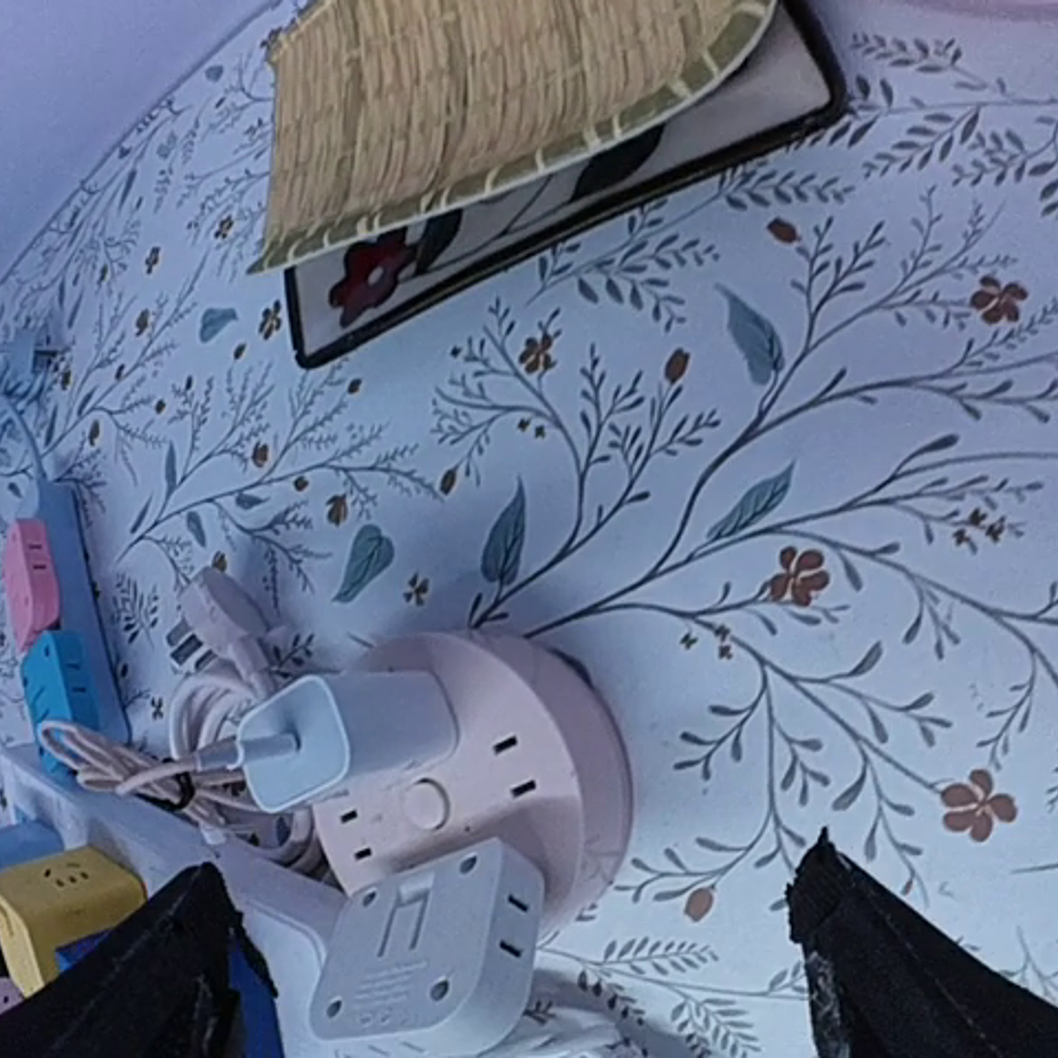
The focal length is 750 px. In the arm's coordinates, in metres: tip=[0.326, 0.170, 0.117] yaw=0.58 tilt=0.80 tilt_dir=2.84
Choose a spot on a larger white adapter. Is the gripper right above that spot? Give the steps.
Larger white adapter: pixel (430, 948)
Going straight down, the gripper lands at: (743, 769)
Error right in the image ≈ -0.056 m
Error up in the image ≈ -0.038 m
Image right, in the arm's axes = (cos(yaw), sin(yaw)) = (cos(0.58), sin(0.58)) = (0.836, 0.548)
Image up, in the arm's axes = (-sin(yaw), cos(yaw)) = (-0.548, 0.836)
Move = error right × image right + error up × image up = -0.056 × (0.836, 0.548) + (-0.038) × (-0.548, 0.836) = (-0.026, -0.062) m
Target = tip + move = (0.326, 0.170) + (-0.026, -0.062) = (0.300, 0.108) m
Length of the move = √((-0.026)² + (-0.062)²) = 0.067 m
Lined up (within 0.02 m)? 0.067 ≥ 0.02, so no
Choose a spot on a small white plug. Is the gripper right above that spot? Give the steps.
Small white plug: pixel (347, 739)
Going straight down, the gripper lands at: (743, 769)
Error right in the image ≈ -0.071 m
Error up in the image ≈ 0.013 m
Image right, in the arm's axes = (cos(yaw), sin(yaw)) = (cos(0.58), sin(0.58)) = (0.836, 0.548)
Image up, in the arm's axes = (-sin(yaw), cos(yaw)) = (-0.548, 0.836)
Move = error right × image right + error up × image up = -0.071 × (0.836, 0.548) + 0.013 × (-0.548, 0.836) = (-0.066, -0.028) m
Target = tip + move = (0.326, 0.170) + (-0.066, -0.028) = (0.260, 0.142) m
Length of the move = √((-0.066)² + (-0.028)²) = 0.072 m
Lined up (within 0.02 m)? 0.072 ≥ 0.02, so no
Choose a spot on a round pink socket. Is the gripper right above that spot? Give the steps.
Round pink socket: pixel (534, 761)
Going straight down, the gripper lands at: (743, 769)
Error right in the image ≈ -0.047 m
Error up in the image ≈ 0.005 m
Image right, in the arm's axes = (cos(yaw), sin(yaw)) = (cos(0.58), sin(0.58)) = (0.836, 0.548)
Image up, in the arm's axes = (-sin(yaw), cos(yaw)) = (-0.548, 0.836)
Move = error right × image right + error up × image up = -0.047 × (0.836, 0.548) + 0.005 × (-0.548, 0.836) = (-0.042, -0.022) m
Target = tip + move = (0.326, 0.170) + (-0.042, -0.022) = (0.284, 0.148) m
Length of the move = √((-0.042)² + (-0.022)²) = 0.047 m
Lined up (within 0.02 m)? 0.047 ≥ 0.02, so no
